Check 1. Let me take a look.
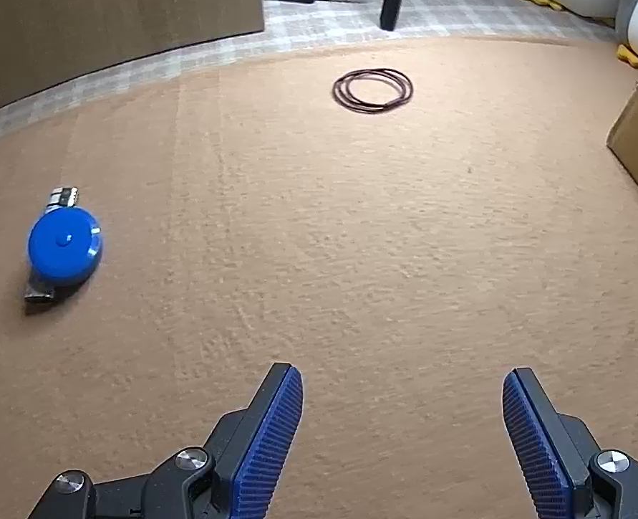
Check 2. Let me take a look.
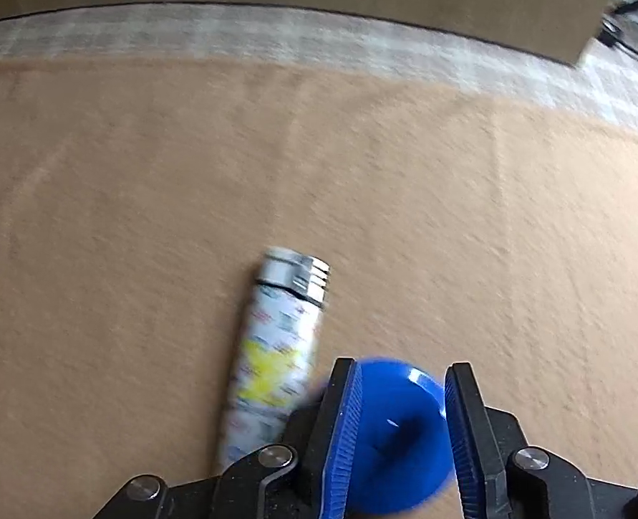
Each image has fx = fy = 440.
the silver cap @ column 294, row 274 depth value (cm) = 14.6
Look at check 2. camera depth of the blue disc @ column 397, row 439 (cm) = 11.6
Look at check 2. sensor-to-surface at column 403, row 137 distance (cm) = 18.6
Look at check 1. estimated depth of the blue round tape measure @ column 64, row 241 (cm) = 23.3
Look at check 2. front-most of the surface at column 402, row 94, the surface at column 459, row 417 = surface at column 459, row 417
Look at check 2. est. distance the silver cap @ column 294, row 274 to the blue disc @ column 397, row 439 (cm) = 6.2
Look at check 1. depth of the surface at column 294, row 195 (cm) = 26.1
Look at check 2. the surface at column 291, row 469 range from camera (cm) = 7.8
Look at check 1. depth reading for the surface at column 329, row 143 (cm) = 28.2
